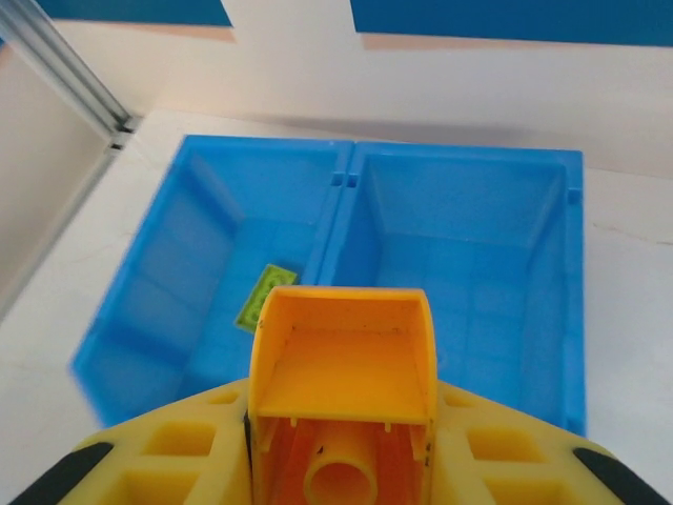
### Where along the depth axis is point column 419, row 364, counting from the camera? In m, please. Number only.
0.079

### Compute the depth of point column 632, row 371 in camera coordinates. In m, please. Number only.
0.299

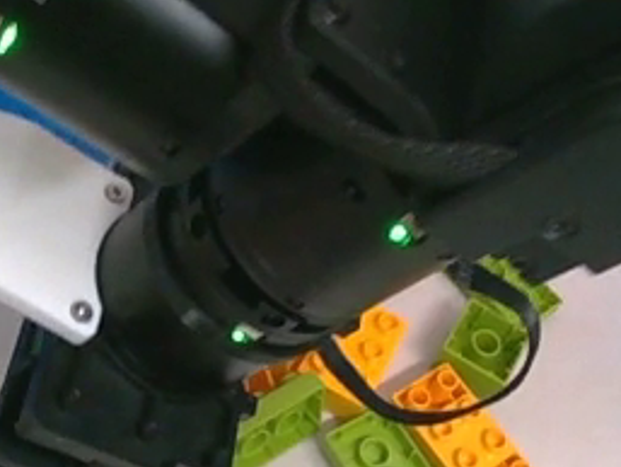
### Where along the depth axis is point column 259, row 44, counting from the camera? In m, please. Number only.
0.172

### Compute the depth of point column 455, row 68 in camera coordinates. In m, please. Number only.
0.176

